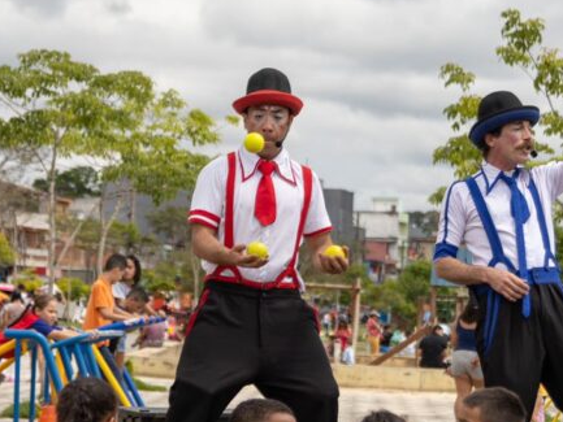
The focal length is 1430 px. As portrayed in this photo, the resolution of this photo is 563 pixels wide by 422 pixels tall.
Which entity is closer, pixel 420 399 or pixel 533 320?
pixel 533 320

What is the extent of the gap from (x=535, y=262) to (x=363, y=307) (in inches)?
2368

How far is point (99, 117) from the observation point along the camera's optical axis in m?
27.2

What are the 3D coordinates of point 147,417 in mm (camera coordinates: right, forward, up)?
(-740, 7927, -1144)

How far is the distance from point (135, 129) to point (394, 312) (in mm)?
36166

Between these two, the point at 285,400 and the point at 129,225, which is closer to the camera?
the point at 285,400

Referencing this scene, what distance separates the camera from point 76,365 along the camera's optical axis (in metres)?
9.25

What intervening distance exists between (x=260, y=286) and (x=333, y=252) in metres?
0.35

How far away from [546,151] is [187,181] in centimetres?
1311

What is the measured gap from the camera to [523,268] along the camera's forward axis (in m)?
5.80

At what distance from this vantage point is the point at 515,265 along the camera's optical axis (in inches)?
229

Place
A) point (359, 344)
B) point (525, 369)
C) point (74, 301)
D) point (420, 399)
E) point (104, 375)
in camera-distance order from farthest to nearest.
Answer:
point (74, 301) → point (359, 344) → point (420, 399) → point (104, 375) → point (525, 369)

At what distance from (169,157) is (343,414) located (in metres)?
12.4

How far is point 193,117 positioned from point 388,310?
34.1 metres

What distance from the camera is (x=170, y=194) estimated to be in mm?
32500

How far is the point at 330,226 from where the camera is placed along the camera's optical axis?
6686mm

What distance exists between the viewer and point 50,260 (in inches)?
1191

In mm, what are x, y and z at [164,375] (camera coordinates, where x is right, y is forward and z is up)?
(-2164, 26548, -3059)

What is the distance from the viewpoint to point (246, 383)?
608 centimetres

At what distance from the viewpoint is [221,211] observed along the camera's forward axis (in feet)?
20.3

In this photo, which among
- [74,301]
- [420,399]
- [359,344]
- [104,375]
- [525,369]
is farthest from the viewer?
[74,301]

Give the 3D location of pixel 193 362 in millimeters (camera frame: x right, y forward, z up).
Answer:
(-373, 6046, -642)

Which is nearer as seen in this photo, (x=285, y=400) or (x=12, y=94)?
(x=285, y=400)
